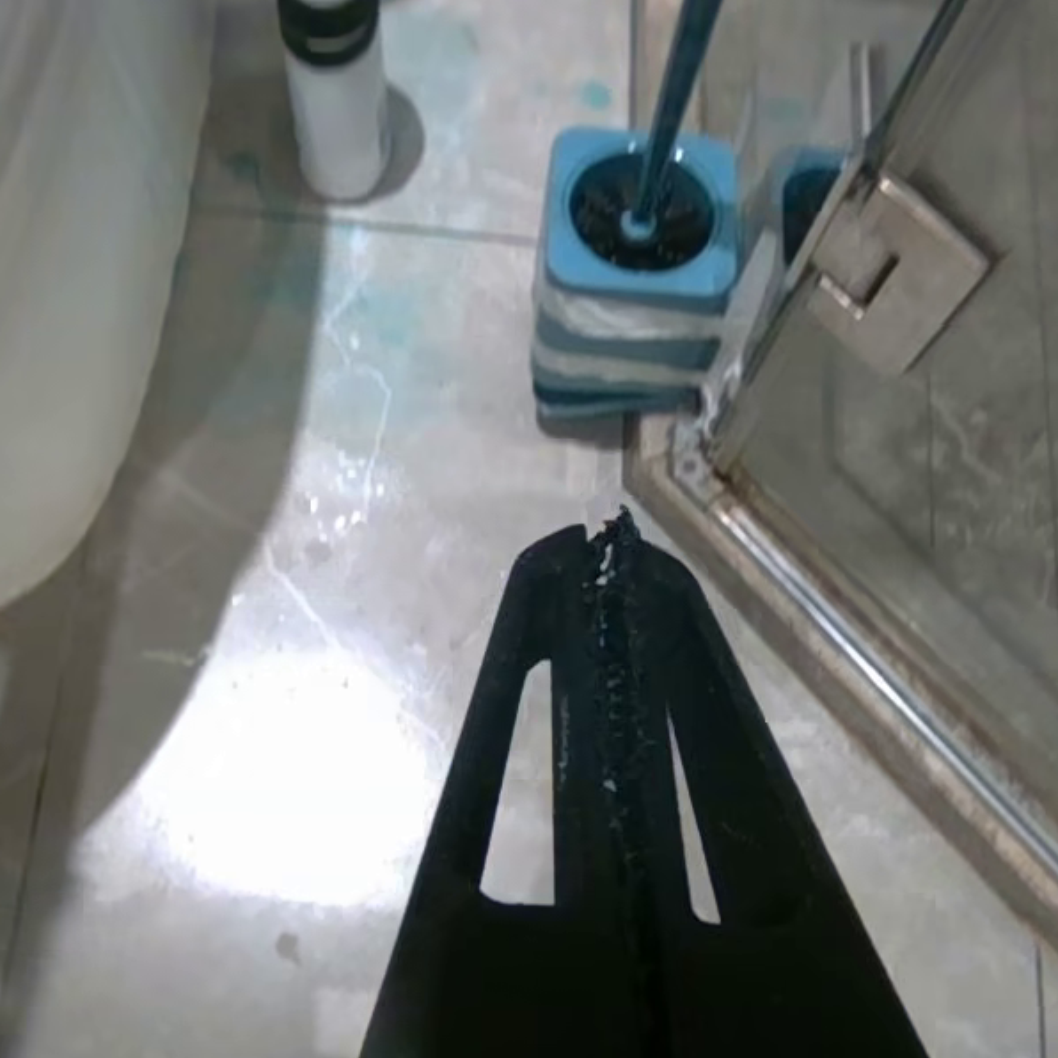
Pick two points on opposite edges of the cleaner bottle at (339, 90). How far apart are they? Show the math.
Real span ~ 5.9 cm
Endpoints: (290, 95), (385, 87)
Span in the image = sqrt((385 - 290)**2 + (95 - 87)**2) = 95 px
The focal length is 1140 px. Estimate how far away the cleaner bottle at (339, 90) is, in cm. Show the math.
Depth = focal length * real span / span in the image = 1140 * 5.9 / 95 = 70.8 cm
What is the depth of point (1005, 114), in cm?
36.8
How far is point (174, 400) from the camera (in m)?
0.74
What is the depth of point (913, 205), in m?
0.42
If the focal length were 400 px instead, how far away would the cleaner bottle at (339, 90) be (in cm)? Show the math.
Depth = focal length * real span / span in the image = 400 * 5.9 / 95 = 24.8 cm
